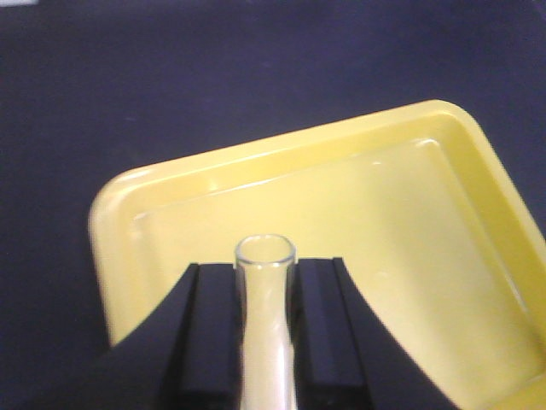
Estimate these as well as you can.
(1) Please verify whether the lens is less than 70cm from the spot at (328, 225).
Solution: yes
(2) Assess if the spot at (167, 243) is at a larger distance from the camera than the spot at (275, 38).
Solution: no
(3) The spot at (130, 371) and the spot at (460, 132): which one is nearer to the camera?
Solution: the spot at (130, 371)
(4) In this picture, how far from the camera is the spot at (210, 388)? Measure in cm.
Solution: about 7.1cm
